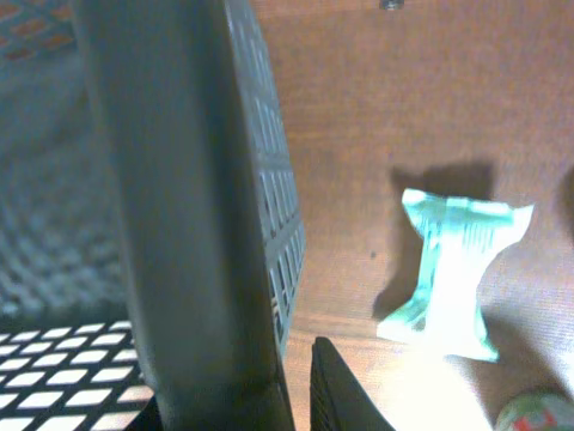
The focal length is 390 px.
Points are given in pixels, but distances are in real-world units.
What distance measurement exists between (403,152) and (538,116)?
3.68 inches

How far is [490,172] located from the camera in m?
0.292

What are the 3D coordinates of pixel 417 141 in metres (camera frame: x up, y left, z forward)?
(0.056, -0.099, 0.299)

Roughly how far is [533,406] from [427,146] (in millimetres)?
209

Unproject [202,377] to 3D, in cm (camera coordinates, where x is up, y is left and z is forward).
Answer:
(-2.4, 1.3, 5.7)

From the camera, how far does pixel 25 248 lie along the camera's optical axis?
340 mm

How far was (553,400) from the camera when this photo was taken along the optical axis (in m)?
0.299

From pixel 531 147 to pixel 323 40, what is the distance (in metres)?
0.172

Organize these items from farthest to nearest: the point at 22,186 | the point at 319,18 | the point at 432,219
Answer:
the point at 22,186, the point at 319,18, the point at 432,219

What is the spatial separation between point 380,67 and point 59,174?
0.903ft

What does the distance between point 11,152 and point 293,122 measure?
24.4cm

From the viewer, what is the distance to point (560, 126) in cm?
27.9

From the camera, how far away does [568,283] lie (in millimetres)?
292

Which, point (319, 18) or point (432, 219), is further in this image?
point (319, 18)

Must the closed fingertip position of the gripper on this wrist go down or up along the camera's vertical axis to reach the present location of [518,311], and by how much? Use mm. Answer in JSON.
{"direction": "down", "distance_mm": 38}

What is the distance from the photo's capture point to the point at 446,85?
11.39 inches

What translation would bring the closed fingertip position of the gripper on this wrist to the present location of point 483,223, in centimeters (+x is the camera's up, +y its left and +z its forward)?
(2.9, -13.4, 16.6)

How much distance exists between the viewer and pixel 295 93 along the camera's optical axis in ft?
1.026

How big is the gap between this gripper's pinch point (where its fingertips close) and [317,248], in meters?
0.233

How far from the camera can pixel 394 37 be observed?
29.2cm

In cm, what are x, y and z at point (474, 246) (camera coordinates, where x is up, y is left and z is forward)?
(-2.0, -12.2, 25.9)

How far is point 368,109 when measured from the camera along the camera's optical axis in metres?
0.303

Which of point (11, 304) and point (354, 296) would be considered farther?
point (11, 304)

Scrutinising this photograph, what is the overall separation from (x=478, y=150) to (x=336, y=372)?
0.265 metres

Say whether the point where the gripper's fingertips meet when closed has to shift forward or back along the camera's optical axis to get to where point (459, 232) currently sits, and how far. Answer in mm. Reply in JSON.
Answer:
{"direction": "forward", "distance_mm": 167}

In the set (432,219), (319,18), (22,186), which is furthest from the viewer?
(22,186)
